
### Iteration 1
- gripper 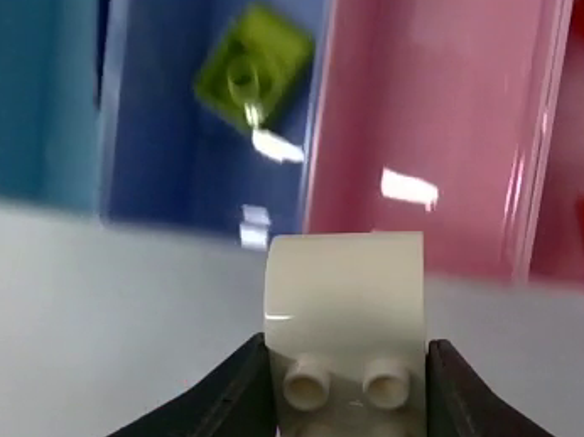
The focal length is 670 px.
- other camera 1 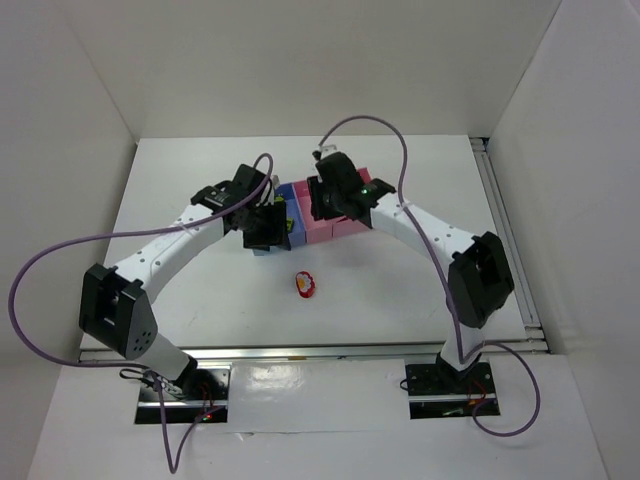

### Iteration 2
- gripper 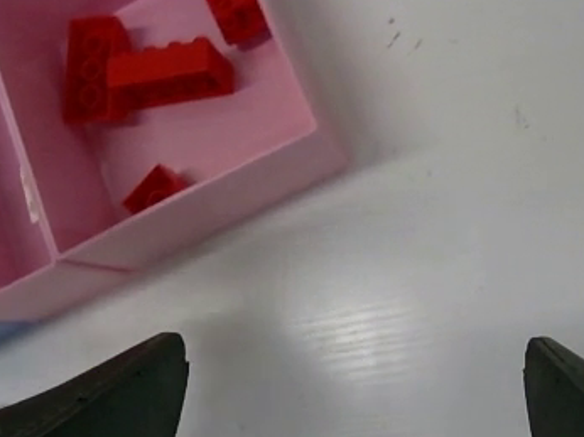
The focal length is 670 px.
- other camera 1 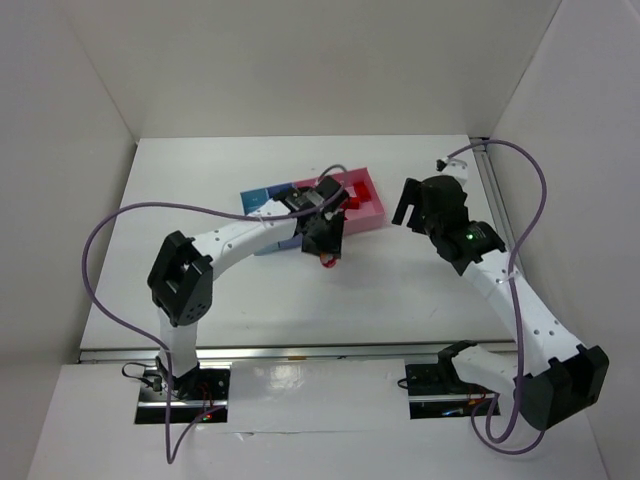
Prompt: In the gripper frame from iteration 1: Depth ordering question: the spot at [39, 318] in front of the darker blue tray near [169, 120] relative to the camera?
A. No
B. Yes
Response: A.

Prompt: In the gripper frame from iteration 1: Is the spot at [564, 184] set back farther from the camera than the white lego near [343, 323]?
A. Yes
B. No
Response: A.

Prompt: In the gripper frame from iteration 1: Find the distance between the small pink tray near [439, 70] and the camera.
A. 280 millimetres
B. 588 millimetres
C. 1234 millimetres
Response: A.

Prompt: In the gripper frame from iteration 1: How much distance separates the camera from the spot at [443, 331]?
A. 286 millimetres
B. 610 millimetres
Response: A.

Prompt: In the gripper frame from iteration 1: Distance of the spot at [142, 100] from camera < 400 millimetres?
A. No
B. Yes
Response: B.

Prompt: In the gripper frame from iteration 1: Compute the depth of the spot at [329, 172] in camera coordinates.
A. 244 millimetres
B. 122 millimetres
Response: A.

